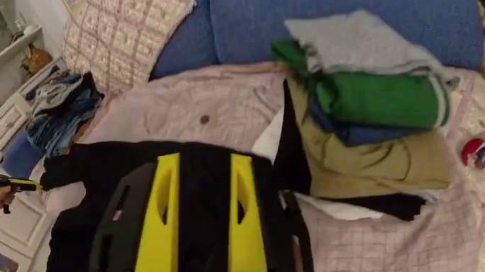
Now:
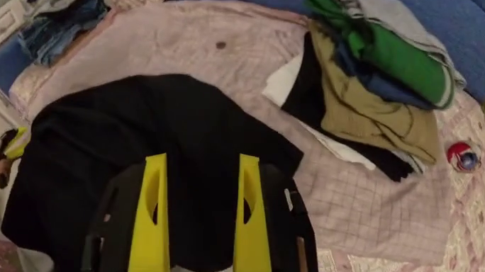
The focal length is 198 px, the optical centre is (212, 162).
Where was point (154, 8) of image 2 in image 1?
[141, 89]
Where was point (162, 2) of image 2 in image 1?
[146, 83]
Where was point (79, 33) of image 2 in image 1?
[80, 124]
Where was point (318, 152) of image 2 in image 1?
[315, 219]
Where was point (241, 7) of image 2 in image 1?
[218, 71]
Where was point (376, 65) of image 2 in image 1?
[350, 120]
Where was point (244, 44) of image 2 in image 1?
[227, 113]
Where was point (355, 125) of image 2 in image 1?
[345, 186]
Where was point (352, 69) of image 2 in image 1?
[328, 125]
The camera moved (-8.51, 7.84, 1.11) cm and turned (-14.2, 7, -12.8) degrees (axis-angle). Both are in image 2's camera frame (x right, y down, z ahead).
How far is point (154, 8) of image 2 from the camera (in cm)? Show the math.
In image 1: (141, 89)
Lens distortion: too large to triangulate
Depth by eye ≈ 84.0 cm
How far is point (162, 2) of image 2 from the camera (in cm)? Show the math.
In image 1: (146, 83)
Lens distortion: too large to triangulate
Depth by eye ≈ 82.8 cm
